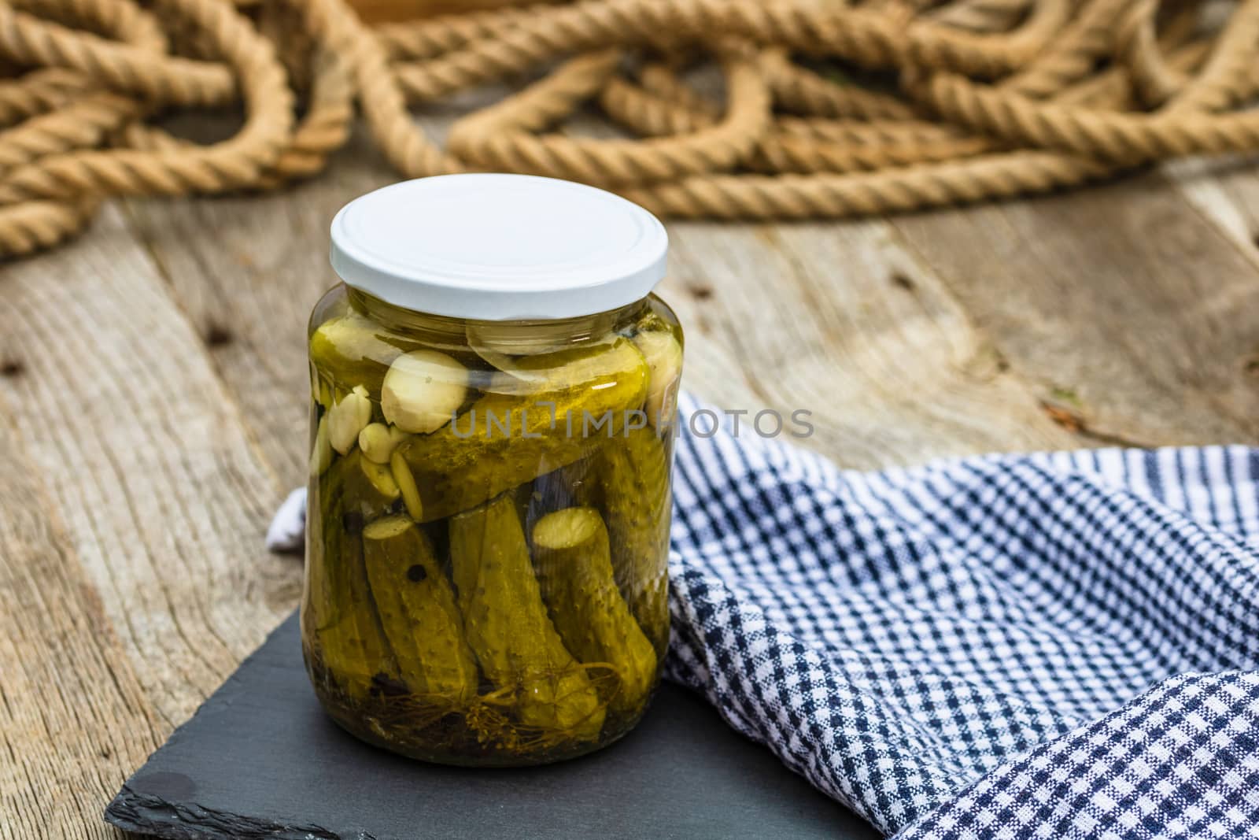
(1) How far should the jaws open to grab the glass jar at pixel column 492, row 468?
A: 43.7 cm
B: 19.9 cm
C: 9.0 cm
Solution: C
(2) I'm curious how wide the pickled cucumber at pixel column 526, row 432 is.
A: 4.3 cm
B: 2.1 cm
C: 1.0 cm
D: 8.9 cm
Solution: B
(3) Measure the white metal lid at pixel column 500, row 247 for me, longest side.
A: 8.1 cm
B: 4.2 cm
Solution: A
